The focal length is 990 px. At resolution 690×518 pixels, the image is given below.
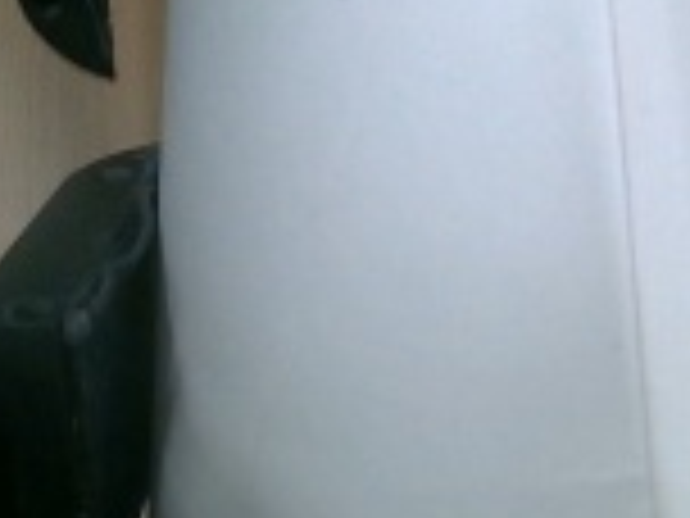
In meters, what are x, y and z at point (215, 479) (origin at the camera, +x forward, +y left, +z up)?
(0.074, 0.009, -0.016)

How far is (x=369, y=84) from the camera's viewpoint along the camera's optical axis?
2.88 inches

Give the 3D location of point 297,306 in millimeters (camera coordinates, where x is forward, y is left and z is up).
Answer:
(72, 3, -3)

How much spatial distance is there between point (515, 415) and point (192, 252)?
1.14 inches

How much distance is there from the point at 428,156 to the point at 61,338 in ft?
0.09

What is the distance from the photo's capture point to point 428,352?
0.225 ft

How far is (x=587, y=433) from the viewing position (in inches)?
2.62

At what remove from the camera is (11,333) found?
0.07 meters

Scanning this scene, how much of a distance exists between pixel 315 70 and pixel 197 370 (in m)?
0.03

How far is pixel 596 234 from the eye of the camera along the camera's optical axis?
69 mm

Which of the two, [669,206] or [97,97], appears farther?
[97,97]

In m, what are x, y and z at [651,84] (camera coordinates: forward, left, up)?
(0.073, -0.023, 0.013)

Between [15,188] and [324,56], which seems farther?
[15,188]

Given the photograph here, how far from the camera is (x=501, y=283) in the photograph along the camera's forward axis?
0.07m

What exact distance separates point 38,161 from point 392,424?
0.17 m

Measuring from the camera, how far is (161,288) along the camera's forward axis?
82 millimetres

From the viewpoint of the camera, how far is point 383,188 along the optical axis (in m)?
0.07

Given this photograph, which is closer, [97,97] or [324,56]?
[324,56]

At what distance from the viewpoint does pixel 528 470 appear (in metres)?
0.07
